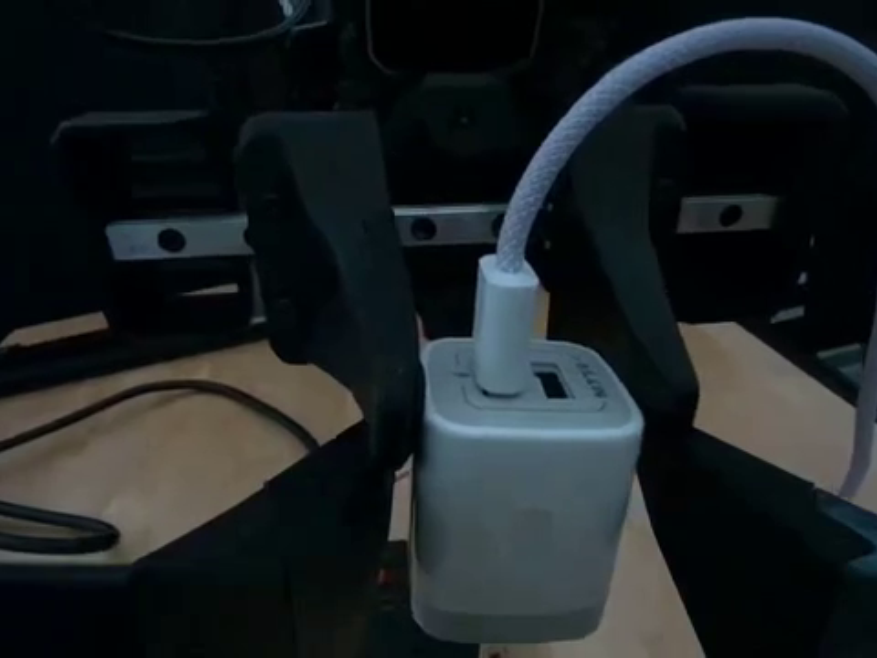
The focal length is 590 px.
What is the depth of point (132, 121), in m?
0.138
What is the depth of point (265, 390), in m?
0.506
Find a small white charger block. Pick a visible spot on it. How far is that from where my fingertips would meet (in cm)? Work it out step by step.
Where the fingertips would meet: at (512, 438), depth ≈ 11.0 cm
Small white charger block: at (523, 463), depth ≈ 8.2 cm
Forward = object depth - fingertip depth = 8.2 - 11.0 = -2.8 cm
Right of the fingertips ≈ -0.1 cm
Down from the fingertips ≈ -0.1 cm
Total distance = sqrt(forward^2 + right^2 + down^2) = sqrt((-2.8)^2 + (-0.1)^2 + (-0.1)^2) = 2.8 cm
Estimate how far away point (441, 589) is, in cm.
8.8
